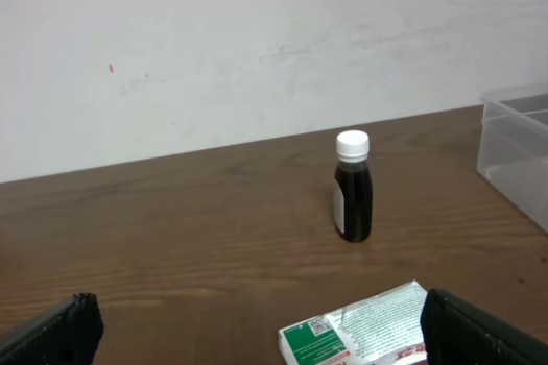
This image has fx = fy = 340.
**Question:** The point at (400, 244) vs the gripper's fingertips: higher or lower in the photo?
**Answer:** In the photo, the point at (400, 244) appears higher than the gripper's fingertips.

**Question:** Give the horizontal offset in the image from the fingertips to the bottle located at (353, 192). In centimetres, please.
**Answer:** 9.8 centimetres to the right to line up with the bottle located at (353, 192).

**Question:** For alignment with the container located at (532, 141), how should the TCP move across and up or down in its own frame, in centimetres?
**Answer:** Aligning the claw with the container located at (532, 141) in the gripper frame takes 27.4 centimetres to the right and 3.0 centimetres down.

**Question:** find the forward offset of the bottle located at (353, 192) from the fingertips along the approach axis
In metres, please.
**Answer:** Looks like 0.223 metres.

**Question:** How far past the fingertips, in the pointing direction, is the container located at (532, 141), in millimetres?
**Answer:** Close to 244 millimetres.

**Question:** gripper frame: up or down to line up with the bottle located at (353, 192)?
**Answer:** In the gripper frame, the vertical direction toward the bottle located at (353, 192) is down.

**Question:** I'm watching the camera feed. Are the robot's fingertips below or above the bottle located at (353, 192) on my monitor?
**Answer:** In the picture, the robot's fingertips are below the bottle located at (353, 192).

